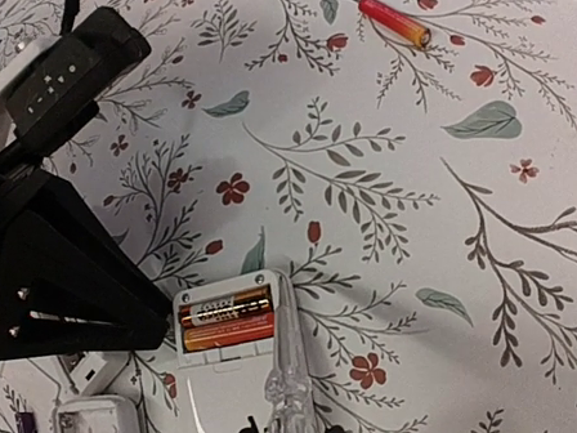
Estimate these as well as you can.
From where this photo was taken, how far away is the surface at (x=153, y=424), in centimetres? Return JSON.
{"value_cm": 18.7}
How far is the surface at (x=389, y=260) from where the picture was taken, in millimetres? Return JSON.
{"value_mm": 171}
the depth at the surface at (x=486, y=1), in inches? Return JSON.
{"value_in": 7.5}
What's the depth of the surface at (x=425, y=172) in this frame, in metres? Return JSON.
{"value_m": 0.177}
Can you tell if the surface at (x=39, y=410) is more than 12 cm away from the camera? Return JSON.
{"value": true}
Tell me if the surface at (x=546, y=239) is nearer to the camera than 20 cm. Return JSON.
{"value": true}
